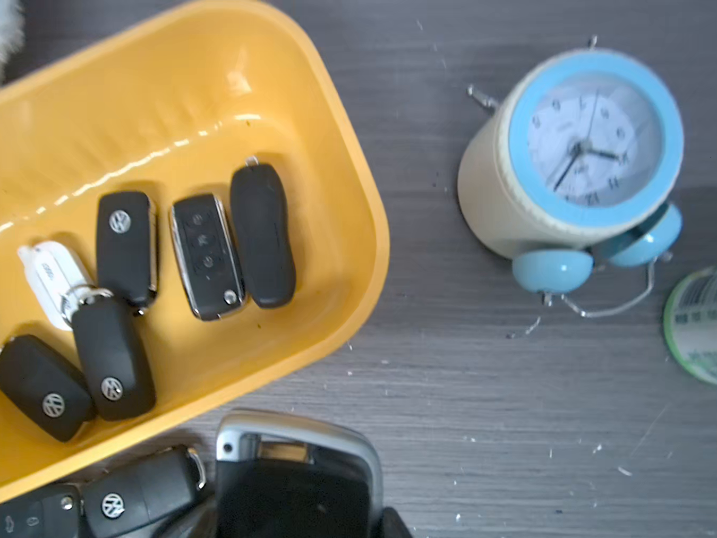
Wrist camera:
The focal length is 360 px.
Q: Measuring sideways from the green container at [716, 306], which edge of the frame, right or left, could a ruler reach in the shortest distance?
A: right
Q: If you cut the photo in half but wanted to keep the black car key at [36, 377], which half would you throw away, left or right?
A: right
